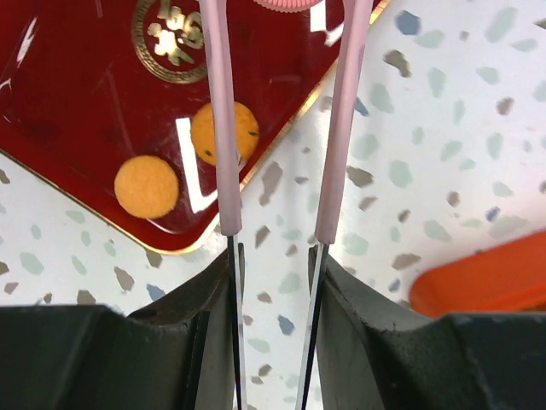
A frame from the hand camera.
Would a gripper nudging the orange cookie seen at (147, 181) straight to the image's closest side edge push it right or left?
Left.
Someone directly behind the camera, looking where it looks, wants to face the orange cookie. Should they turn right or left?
Left.
